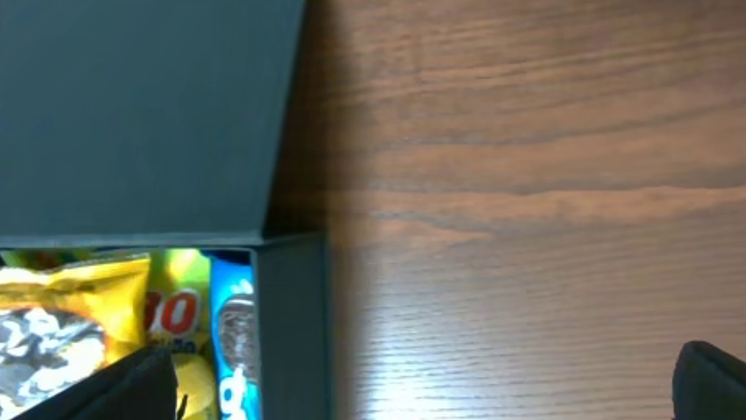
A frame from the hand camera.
The axial distance from the jaws to the small yellow packet at (18, 330) is 13 cm.
Laterally, the small yellow packet at (18, 330) lies away from the gripper tips by 19 cm left.
